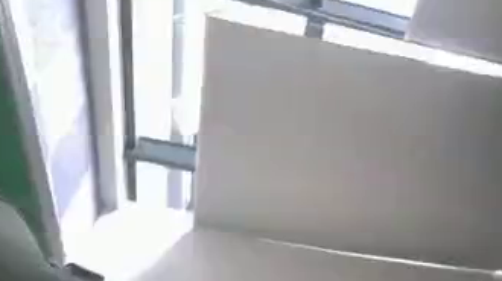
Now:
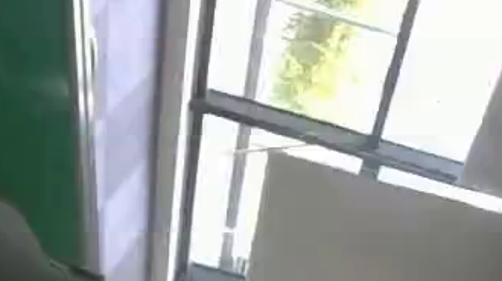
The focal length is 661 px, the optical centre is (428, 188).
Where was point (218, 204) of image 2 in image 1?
[160, 77]
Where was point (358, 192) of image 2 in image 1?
[304, 56]
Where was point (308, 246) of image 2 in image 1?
[257, 113]
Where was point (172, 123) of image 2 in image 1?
out of view
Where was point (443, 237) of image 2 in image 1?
[393, 96]
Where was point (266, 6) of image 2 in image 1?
out of view
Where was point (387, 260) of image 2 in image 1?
[338, 122]
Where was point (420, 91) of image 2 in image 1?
out of view
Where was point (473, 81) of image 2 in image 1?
out of view
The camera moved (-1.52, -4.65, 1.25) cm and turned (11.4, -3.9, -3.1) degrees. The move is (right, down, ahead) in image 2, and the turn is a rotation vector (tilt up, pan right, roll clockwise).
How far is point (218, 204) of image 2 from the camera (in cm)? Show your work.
Match in image 1: (160, 77)
Lens distortion: small
Without the rotation = (160, 77) rotated by (-11.4, 3.9, 3.1) degrees = (217, 198)
Parallax in y = 198 - 204 = -6 px, too small to triangulate
Depth by eye ≈ 341.9 cm
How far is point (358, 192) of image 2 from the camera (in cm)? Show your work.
Match in image 1: (304, 56)
Lens distortion: small
Without the rotation = (304, 56) rotated by (-11.4, 3.9, 3.1) degrees = (356, 185)
Parallax in y = 185 - 192 = -7 px, too small to triangulate
Depth by eye ≈ 304.4 cm
